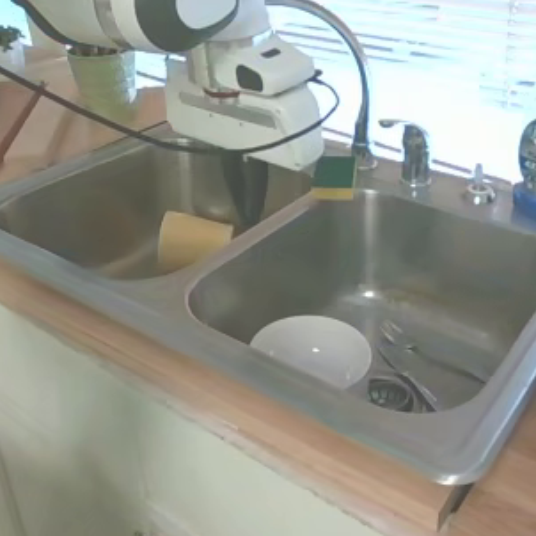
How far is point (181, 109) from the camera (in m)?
0.761
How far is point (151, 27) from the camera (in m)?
0.555
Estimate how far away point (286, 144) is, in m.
0.673
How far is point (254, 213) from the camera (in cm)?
77.1
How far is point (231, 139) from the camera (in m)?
0.725
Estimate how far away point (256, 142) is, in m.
0.702
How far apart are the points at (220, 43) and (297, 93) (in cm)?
8.5
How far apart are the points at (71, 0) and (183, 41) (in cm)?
10.4
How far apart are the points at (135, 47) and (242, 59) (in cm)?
10.4
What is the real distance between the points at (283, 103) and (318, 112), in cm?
4.4
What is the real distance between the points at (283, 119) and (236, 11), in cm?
10.8
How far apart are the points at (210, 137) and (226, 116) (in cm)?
4.4
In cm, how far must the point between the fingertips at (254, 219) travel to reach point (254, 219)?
1.3
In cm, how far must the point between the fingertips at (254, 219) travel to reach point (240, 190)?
4.2
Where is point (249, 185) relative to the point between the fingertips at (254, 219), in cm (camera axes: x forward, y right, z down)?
-3.8, -0.1, -3.9
